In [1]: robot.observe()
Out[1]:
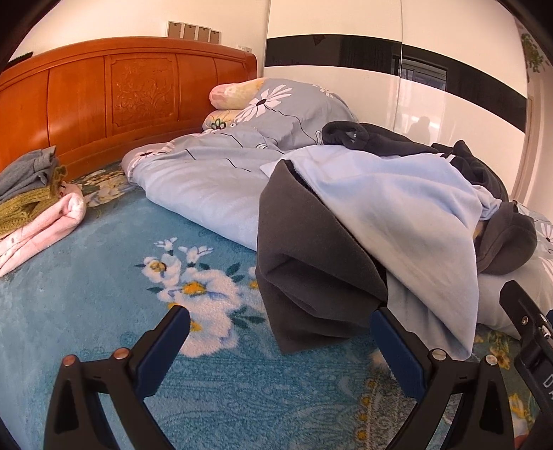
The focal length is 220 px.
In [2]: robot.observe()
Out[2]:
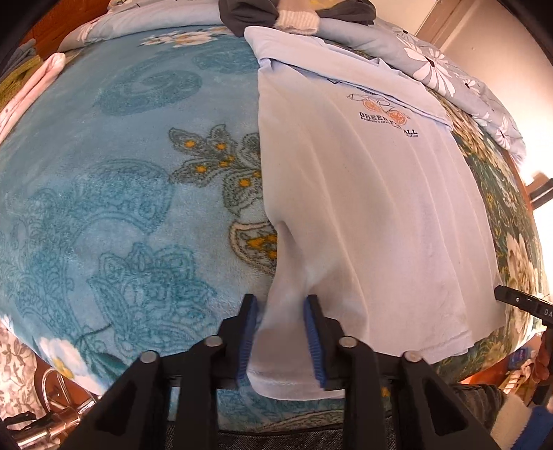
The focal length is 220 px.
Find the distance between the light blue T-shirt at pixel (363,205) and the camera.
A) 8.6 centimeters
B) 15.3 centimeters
B

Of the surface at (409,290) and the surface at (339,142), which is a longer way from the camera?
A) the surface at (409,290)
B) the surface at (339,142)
B

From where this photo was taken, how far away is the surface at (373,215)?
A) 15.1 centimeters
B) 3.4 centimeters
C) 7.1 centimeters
A

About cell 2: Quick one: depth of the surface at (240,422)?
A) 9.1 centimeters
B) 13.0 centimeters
A

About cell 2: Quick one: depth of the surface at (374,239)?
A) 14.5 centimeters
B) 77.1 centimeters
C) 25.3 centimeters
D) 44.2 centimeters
A

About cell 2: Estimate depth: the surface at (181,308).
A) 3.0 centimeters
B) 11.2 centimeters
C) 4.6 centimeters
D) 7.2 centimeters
B

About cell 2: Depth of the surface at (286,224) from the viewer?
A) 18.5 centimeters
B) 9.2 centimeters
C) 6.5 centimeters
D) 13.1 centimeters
D

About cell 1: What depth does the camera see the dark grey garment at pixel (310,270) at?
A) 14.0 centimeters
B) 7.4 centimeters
A

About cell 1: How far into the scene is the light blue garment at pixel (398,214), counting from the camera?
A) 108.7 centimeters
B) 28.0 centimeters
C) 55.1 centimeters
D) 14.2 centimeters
D

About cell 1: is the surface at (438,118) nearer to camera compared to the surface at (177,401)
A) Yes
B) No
B

